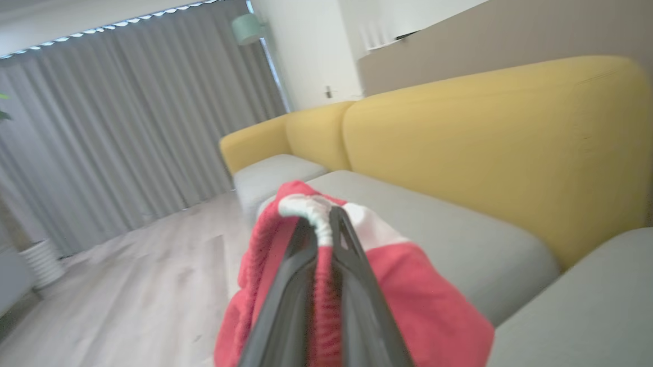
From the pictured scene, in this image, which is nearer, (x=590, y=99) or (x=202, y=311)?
(x=590, y=99)

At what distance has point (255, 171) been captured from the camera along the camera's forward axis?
7.120 feet

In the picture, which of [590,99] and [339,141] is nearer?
[590,99]

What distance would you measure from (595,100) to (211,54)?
11.123 ft

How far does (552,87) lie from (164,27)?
3.49m

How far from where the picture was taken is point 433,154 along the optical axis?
920mm

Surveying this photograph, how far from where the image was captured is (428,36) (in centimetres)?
115.8

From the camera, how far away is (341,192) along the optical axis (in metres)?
1.16

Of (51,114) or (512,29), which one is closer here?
(512,29)

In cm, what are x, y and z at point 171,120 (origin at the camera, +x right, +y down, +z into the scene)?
(-172.3, -69.5, 302.0)

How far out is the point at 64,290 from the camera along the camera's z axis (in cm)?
199.2

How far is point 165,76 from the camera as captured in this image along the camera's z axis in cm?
294.2

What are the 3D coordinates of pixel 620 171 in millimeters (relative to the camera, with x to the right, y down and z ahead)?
(638, -26, 576)

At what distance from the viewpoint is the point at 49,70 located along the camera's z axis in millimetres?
2545

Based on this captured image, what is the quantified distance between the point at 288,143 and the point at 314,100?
18.55 inches

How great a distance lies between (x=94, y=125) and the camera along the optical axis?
9.051 feet

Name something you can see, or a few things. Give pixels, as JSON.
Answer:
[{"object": "garment", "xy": [429, 310]}]

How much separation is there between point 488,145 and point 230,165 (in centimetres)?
230.9
